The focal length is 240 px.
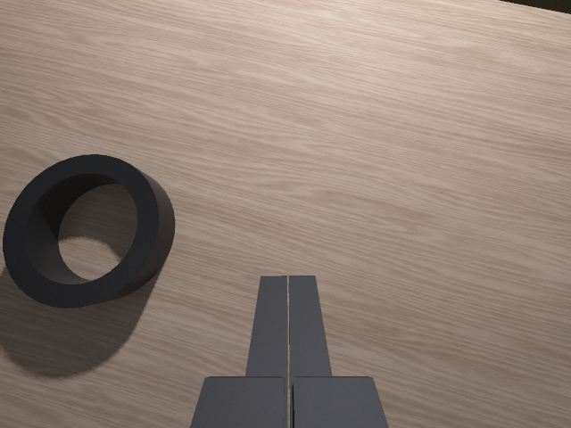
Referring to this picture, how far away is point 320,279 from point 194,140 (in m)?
0.15

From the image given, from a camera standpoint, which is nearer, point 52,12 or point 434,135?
point 434,135

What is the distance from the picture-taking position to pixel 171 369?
0.17m

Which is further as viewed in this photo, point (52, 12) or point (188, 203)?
point (52, 12)

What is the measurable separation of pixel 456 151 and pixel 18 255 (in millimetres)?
329

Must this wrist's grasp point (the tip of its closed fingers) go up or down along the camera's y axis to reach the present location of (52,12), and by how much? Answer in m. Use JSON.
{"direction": "up", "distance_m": 0.230}

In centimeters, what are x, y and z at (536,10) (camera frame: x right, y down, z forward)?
(23.5, -19.0, 22.2)

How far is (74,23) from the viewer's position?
0.734 ft

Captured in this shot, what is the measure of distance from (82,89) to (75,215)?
114mm

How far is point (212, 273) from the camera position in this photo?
178mm

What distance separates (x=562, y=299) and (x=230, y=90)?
0.994ft

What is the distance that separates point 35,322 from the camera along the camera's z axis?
0.565ft

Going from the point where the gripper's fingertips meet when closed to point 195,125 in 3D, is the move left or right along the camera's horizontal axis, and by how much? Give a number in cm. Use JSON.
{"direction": "left", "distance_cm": 7.7}

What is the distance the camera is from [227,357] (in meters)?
0.17

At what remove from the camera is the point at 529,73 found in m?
0.21

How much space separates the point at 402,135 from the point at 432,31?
0.11m

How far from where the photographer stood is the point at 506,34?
0.22 meters

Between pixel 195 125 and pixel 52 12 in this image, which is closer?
pixel 195 125

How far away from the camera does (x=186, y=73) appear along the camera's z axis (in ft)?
0.69

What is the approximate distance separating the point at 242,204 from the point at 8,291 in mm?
183

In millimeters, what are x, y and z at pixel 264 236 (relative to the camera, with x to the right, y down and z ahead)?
(-16, 17, 183)

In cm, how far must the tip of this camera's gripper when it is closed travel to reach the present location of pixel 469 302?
14.5

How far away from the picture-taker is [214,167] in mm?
194

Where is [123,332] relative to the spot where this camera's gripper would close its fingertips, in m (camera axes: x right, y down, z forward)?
(-0.117, 0.047, 0.052)

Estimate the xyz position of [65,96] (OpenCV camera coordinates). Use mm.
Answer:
(-192, -103, 208)
